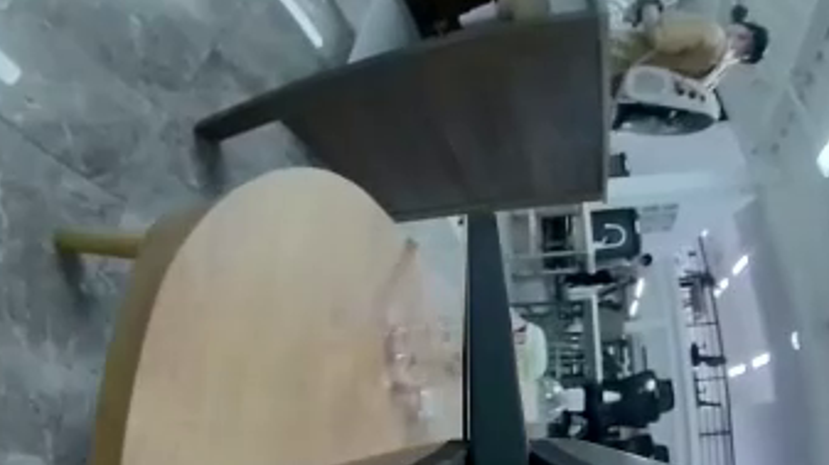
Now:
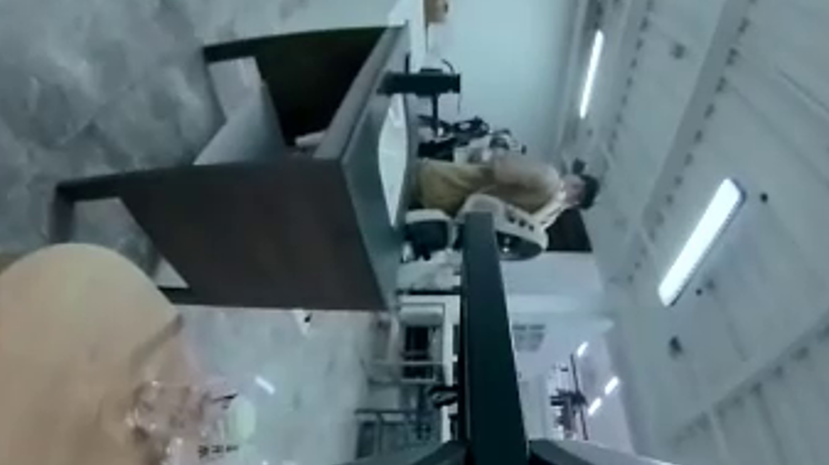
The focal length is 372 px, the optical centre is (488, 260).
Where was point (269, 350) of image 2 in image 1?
[433, 259]
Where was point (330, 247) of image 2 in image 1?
[556, 130]
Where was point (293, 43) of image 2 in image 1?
out of view
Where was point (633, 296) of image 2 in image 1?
[781, 167]
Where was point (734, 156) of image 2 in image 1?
out of view
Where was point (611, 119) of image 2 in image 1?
out of view
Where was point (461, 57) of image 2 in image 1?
out of view
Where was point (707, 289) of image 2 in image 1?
out of view
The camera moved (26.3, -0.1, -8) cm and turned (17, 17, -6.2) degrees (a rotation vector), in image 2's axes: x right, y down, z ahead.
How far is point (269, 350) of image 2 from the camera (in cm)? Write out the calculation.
In image 1: (433, 259)
Lens distortion: too large to triangulate
Estimated depth: about 157.7 cm
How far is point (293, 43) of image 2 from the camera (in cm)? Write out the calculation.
In image 1: out of view, so can't triangulate
Estimated depth: about 104.2 cm
